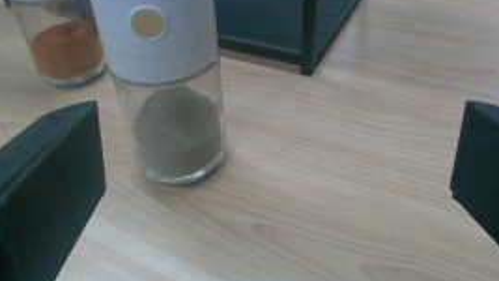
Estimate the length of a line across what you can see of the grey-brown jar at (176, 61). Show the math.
True size ≈ 5.8 cm
Edge pixels: (112, 77), (217, 51)
Size in the image = √((217 - 112)² + (77 - 51)²) = 108 px
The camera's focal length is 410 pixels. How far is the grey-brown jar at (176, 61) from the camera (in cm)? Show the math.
Depth = focal length × true size / size in the image = 410 × 5.8 / 108 = 22.0 cm
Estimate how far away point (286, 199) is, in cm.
25.1
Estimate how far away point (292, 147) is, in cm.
28.8
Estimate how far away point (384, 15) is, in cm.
45.0
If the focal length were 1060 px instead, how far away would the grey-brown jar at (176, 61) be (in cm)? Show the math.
Depth = focal length × true size / size in the image = 1060 × 5.8 / 108 = 56.9 cm
